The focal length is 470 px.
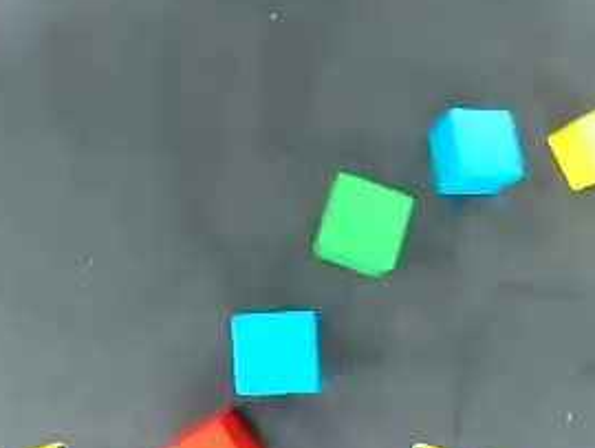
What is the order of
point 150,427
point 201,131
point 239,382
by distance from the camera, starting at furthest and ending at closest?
1. point 201,131
2. point 150,427
3. point 239,382

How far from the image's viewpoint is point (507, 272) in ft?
0.65

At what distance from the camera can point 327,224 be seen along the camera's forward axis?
6.66 inches

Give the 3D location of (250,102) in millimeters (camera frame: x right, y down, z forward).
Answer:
(-21, -56, 209)

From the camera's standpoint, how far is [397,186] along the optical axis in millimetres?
204

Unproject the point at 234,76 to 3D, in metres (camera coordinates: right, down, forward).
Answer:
(-0.028, -0.071, 0.212)

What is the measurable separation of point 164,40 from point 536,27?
0.661ft

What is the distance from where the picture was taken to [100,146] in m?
0.20

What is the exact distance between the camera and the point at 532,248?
20.0cm

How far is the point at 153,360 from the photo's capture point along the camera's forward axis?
187 millimetres

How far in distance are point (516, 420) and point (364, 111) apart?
15.9cm

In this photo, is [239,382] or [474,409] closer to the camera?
[239,382]

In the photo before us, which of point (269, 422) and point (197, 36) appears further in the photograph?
point (197, 36)

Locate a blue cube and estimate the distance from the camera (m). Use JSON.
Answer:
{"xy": [278, 352], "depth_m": 0.160}

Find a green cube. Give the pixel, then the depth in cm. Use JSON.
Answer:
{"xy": [362, 224], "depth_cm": 16.9}

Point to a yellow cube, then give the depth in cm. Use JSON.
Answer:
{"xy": [593, 146], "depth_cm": 18.3}

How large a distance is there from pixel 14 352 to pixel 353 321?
6.25 inches

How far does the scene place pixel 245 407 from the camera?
184 mm

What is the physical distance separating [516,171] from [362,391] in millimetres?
113

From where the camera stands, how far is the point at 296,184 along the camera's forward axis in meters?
0.20
